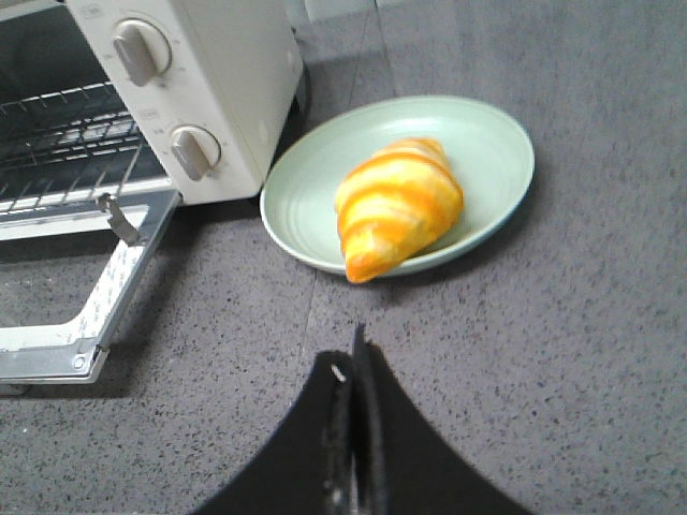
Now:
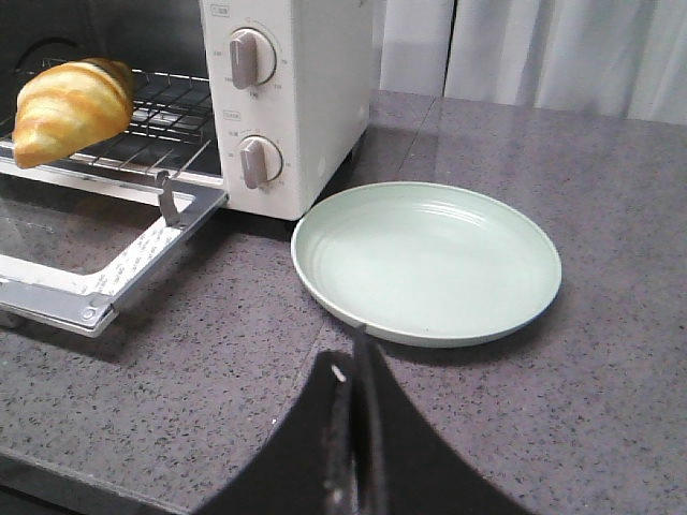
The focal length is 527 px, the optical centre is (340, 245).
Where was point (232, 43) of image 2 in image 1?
[115, 42]
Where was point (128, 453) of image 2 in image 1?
[163, 480]
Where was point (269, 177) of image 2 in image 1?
[212, 163]
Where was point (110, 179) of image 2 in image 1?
[61, 216]
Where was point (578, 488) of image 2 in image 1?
[601, 374]
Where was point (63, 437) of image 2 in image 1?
[99, 484]
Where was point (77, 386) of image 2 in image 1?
[98, 431]
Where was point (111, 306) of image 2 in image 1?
[98, 347]
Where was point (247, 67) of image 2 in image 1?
[140, 61]
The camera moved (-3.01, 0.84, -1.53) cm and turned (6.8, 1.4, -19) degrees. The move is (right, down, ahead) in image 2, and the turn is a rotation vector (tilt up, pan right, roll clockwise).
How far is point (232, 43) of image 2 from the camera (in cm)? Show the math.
In image 1: (115, 42)
Lens distortion: small
Corrected for the turn = (115, 42) rotated by (-6.8, -1.4, 19) degrees = (176, 48)
Parallax in x = 176 - 232 = -56 px
Pixels from centre = 176 - 340 = -164 px
Depth = (focal length · move right - pixels from centre · move ahead) / parallax = (527 · (-3.01) - (-164) · (-1.53)) / (-56) = (-1586.27 - 250.92) / (-56) = -1837.19 / (-56) = 32.8 cm
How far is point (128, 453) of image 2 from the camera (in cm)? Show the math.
In image 1: (163, 480)
Lens distortion: small
Corrected for the turn = (163, 480) rotated by (-6.8, -1.4, 19) degrees = (56, 482)
Parallax in x = 56 - 128 = -72 px
Pixels from centre = 56 - 340 = -284 px
Depth = (focal length · move right - pixels from centre · move ahead) / parallax = (527 · (-3.01) - (-284) · (-1.53)) / (-72) = (-1586.27 - 434.52) / (-72) = -2020.79 / (-72) = 28.1 cm
